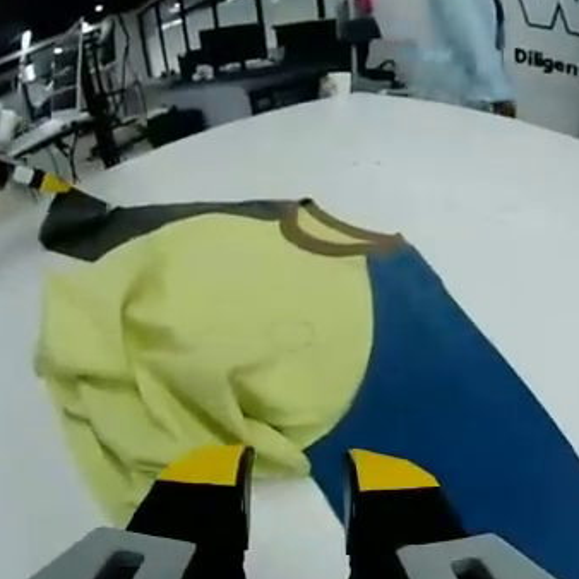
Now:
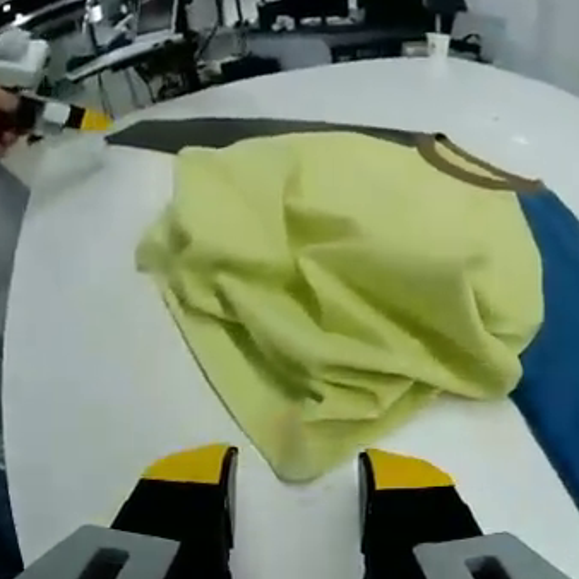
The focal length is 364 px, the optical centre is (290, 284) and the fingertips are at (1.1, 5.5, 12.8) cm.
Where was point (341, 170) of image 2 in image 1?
[196, 263]
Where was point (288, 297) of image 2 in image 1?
[131, 400]
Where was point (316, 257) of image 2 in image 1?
[146, 366]
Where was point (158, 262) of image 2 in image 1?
[47, 371]
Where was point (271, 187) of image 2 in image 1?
[112, 303]
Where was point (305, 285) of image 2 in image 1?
[139, 391]
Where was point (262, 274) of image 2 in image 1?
[112, 382]
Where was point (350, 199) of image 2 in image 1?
[187, 300]
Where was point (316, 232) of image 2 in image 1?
[149, 339]
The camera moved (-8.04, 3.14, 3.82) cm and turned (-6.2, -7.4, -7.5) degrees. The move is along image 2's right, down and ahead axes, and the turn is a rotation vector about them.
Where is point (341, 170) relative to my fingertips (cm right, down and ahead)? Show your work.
Same point in image 1: (196, 263)
Lens distortion: small
Without the rotation = (196, 263) rotated by (6.2, 7.4, 7.5) degrees = (250, 215)
Shift in x = 250 - 341 = -91 px
Pixels from centre = 250 - 290 = -40 px
Depth = (focal length * move right - pixels from centre * move ahead) / shift = (364 * (-8.04) - (-40) * 3.82) / (-91) = (-2926.56 - (-152.8)) / (-91) = -2773.76 / (-91) = 30.5 cm
Right of the camera ≈ 4.5 cm
Down from the camera ≈ -10.0 cm
From the fingertips = (right, down, depth) - fingertips = (4.5, -10.0, 30.5) - (1.1, 5.5, 12.8) = (3.4, -15.5, 17.7) cm
Between the fingers? no
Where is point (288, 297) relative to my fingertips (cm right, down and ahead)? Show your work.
Same point in image 1: (131, 400)
Lens distortion: too large to triangulate
Depth by eye ≈ 18.7 cm
Right of the camera = (x - centre x) * depth / focal length = (288 - 290) * 18.7 / 364 = -0.1 cm
Down from the camera = (y - centre y) * depth / focal length = (297 - 284) * 18.7 / 364 = 0.7 cm
From the fingertips = (right, down, depth) - fingertips = (-0.1, 0.7, 18.7) - (1.1, 5.5, 12.8) = (-1.2, -4.8, 5.9) cm
Between the fingers? no
